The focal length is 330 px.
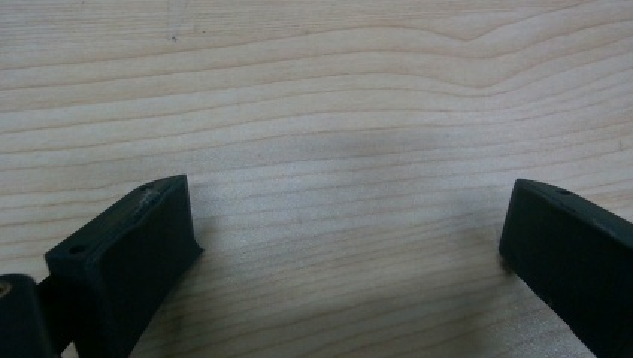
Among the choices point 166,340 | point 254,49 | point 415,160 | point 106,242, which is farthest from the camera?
point 254,49

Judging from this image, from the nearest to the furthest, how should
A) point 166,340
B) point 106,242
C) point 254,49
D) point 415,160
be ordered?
1. point 106,242
2. point 166,340
3. point 415,160
4. point 254,49

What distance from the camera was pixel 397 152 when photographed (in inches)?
4.42

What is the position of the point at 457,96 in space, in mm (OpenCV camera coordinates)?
(53, -32, 122)

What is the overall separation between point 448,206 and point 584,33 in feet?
0.344

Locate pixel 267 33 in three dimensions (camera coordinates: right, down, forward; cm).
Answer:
(-2.0, -6.1, 13.6)

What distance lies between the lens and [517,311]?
91mm

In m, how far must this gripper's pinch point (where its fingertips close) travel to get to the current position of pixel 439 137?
0.041

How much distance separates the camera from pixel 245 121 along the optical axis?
11.8cm

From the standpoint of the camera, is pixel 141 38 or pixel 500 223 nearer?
pixel 500 223

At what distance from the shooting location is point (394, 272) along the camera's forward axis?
96mm

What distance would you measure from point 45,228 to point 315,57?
0.111 metres

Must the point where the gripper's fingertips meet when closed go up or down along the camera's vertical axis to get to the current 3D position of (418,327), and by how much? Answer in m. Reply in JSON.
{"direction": "down", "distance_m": 0.034}

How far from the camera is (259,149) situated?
0.370 ft

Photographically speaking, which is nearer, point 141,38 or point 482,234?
point 482,234

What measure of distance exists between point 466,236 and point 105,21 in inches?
6.56

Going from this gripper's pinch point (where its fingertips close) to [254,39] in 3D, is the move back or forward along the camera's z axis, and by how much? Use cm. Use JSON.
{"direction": "forward", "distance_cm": 2.1}

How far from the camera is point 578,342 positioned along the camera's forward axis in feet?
0.283

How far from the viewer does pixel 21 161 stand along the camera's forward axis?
0.362ft

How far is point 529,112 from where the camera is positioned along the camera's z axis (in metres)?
0.119

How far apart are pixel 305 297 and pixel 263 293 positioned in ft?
0.040

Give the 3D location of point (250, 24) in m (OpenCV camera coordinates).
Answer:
(-0.028, -0.066, 0.138)

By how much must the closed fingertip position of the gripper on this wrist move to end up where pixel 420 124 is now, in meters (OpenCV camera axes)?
(0.028, -0.027, 0.004)

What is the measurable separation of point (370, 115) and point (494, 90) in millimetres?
50

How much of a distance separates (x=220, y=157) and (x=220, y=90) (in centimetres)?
2.9

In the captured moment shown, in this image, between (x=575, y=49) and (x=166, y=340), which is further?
(x=575, y=49)

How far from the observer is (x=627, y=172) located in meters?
0.109
